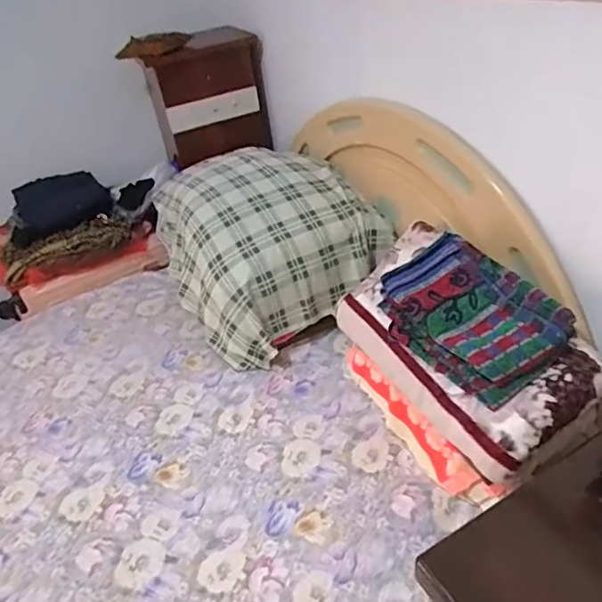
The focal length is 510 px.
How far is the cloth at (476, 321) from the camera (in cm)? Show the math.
Opposite edges: (395, 267), (544, 371)
Physical size ≈ 36.6 cm
Apparent size = √((544 − 395)² + (371 − 267)²) = 182 px
Depth = focal length × physical size ÷ apparent size = 510 × 36.6 ÷ 182 = 102.6 cm
